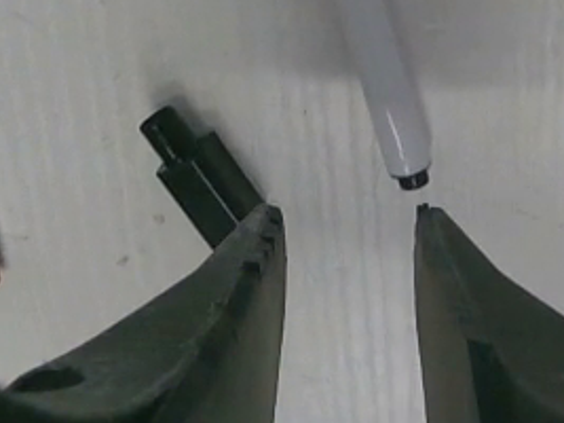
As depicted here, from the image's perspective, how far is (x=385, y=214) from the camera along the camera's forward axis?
0.631 ft

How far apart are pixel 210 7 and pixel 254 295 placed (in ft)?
0.286

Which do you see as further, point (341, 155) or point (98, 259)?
point (98, 259)

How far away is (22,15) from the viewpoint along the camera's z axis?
0.181 metres

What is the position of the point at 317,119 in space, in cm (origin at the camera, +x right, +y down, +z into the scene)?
(0.8, -2.1, 18.2)

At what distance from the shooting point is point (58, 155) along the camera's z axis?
0.652 feet

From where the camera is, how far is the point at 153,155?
19.4 centimetres

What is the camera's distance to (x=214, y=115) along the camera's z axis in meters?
0.186

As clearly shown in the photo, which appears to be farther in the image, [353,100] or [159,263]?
[159,263]

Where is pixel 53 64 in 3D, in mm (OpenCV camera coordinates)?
(-51, -33, 186)

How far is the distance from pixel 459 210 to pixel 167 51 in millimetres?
75

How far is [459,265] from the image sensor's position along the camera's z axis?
10.9cm

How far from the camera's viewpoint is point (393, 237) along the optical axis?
19.6cm

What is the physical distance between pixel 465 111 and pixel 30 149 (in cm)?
10.2

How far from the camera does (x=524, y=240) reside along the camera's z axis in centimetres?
19.0

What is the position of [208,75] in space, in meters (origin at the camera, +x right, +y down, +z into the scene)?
(-0.016, -0.030, 0.181)

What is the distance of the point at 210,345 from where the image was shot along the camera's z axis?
8.6 centimetres

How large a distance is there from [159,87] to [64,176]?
1.39 inches

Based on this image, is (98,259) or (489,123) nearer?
(489,123)
